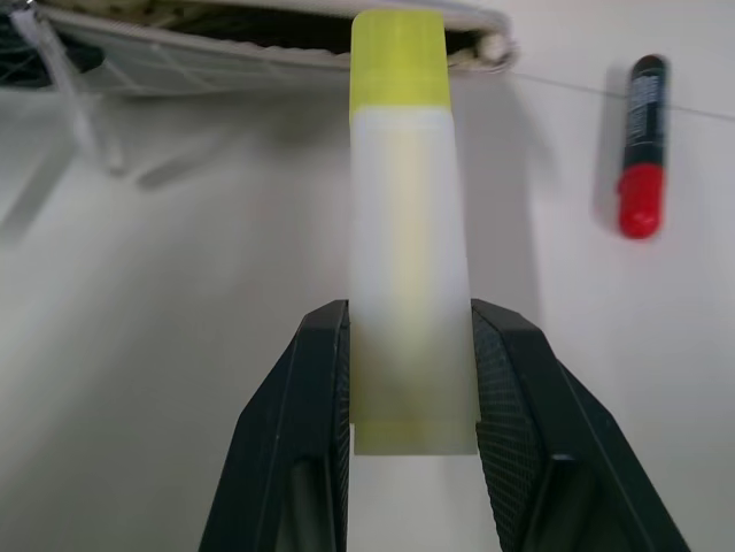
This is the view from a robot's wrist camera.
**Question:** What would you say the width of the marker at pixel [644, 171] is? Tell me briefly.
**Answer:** Probably around 1.7 cm.

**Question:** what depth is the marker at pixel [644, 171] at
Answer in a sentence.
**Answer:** The marker at pixel [644, 171] sits about 20.7 cm away.

